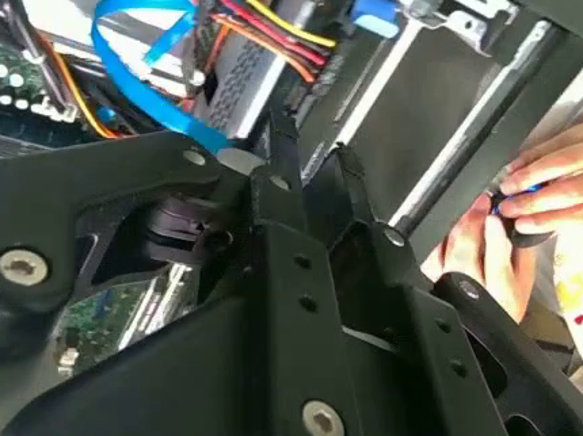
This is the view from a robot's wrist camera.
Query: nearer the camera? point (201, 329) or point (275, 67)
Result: Point (201, 329)
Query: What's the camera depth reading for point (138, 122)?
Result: Around 28.1cm
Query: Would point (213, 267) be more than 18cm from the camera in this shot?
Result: No
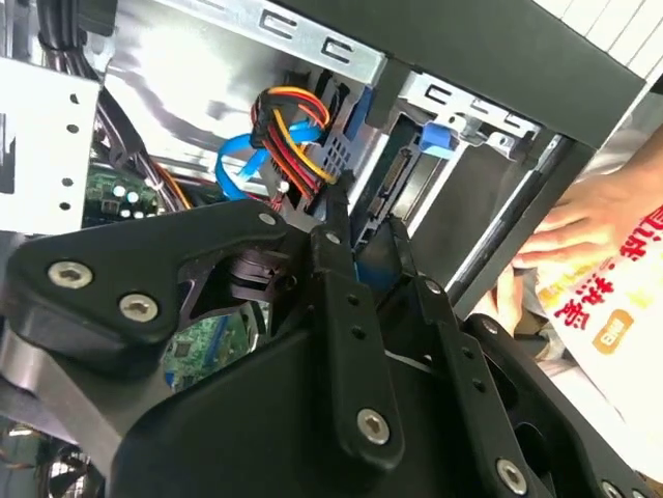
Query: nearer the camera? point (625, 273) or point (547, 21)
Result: Point (547, 21)
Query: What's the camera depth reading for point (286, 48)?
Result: Around 13.2cm
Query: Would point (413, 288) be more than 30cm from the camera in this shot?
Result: No
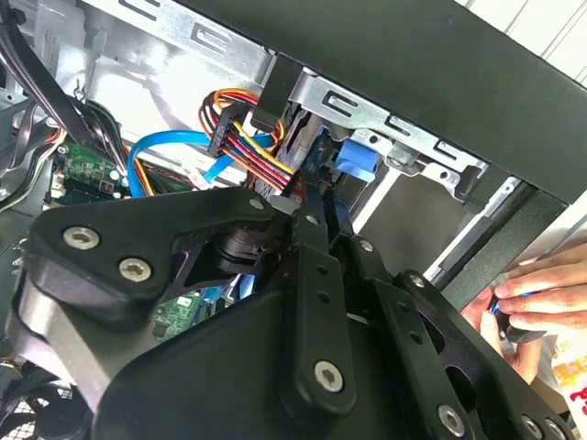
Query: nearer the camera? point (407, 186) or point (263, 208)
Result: Point (263, 208)
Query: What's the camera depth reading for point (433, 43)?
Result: Around 11.3cm
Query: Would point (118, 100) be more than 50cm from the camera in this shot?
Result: No
